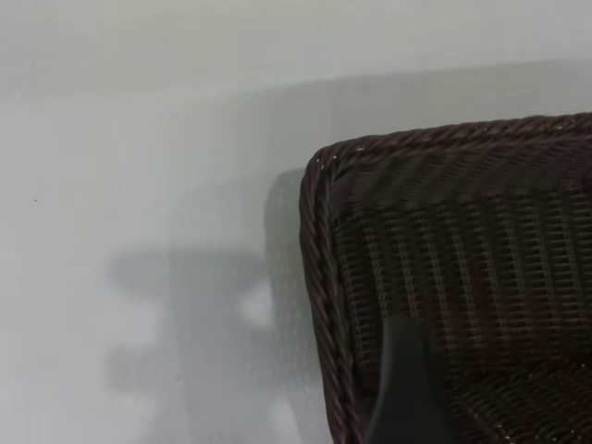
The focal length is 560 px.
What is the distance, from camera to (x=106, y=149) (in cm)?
36.0

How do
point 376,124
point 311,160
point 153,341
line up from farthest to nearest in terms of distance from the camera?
1. point 376,124
2. point 153,341
3. point 311,160

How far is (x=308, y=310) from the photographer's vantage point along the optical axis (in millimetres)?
364

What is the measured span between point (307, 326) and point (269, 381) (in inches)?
1.63

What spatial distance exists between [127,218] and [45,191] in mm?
50

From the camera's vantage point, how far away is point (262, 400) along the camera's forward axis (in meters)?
0.35

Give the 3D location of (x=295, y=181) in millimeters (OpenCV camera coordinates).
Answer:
(-5, -31, 379)

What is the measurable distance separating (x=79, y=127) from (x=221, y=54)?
0.10 m

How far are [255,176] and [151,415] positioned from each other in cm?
16.1

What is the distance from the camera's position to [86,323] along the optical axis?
337mm

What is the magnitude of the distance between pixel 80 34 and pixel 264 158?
14.3 cm

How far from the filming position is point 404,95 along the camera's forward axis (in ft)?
1.33

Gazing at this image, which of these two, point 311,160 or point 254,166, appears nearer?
point 311,160

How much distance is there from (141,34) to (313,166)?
0.19 metres

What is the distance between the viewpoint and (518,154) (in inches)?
11.74

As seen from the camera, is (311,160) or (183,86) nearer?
(311,160)

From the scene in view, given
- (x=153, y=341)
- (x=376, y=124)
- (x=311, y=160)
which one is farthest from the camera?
(x=376, y=124)

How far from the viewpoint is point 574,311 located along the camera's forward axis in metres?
0.37

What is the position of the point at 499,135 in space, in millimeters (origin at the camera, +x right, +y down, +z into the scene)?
(95, -45, 275)

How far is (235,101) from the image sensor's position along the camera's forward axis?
15.05 inches

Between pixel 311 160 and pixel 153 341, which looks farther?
pixel 153 341

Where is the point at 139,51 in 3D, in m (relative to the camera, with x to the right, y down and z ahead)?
(-0.108, -0.117, 0.377)

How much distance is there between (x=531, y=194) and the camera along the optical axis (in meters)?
0.38
